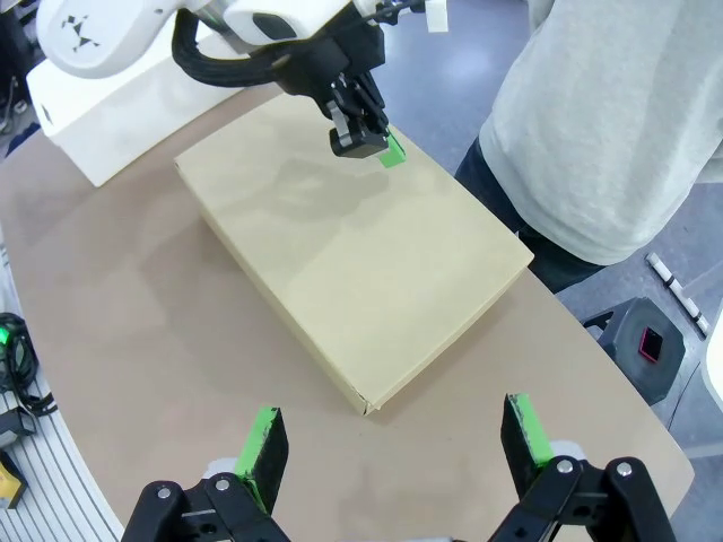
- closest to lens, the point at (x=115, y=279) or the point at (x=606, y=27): the point at (x=606, y=27)
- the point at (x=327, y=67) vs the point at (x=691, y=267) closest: the point at (x=327, y=67)
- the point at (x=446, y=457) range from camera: 41 centimeters
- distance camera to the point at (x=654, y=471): 39 centimeters
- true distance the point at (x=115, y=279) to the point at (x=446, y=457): 47 centimeters
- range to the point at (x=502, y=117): 59 centimeters
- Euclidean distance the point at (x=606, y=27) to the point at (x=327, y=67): 35 centimeters
